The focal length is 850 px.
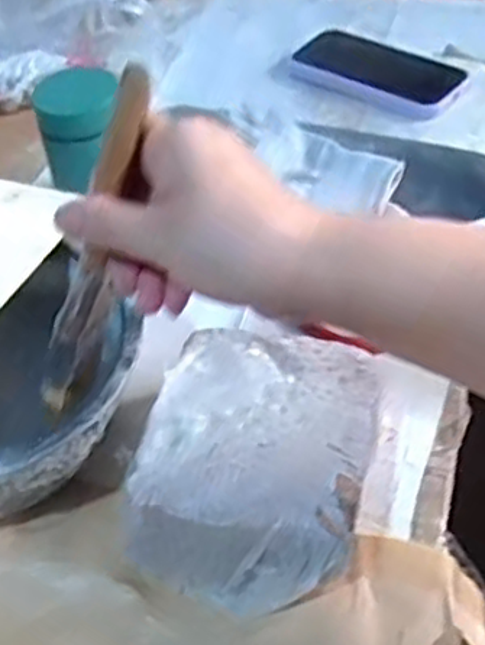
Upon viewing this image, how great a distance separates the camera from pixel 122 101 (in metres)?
0.374

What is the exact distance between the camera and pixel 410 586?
1.392ft

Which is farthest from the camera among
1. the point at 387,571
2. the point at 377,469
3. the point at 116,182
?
the point at 377,469

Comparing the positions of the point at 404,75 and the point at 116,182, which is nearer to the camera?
the point at 116,182

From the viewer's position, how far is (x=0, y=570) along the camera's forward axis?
43.1cm

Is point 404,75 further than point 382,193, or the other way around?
point 404,75

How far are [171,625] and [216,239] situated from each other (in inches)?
7.61

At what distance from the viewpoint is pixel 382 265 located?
34.8cm

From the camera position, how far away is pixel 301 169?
0.671m

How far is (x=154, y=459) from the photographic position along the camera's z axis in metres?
0.419

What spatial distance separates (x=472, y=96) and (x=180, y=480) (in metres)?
0.522

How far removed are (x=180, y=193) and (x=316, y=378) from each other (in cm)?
15.1

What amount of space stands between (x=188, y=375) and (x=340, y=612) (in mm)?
151

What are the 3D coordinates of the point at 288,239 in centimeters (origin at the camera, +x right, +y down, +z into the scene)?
(1.7, -3.1, 34.6)

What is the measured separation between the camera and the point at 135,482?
1.346 feet

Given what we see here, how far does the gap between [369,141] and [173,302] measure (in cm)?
40.6

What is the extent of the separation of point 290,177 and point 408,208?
0.094m

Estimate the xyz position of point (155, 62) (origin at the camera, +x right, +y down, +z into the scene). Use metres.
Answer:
(-0.086, -0.242, 0.874)

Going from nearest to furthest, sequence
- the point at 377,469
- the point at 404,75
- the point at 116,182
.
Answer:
the point at 116,182 → the point at 377,469 → the point at 404,75

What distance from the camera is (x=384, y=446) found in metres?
0.503

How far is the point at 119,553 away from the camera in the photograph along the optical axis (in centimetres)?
44.1

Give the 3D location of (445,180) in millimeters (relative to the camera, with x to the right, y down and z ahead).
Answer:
(154, -104, 707)

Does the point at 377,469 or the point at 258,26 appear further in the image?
the point at 258,26
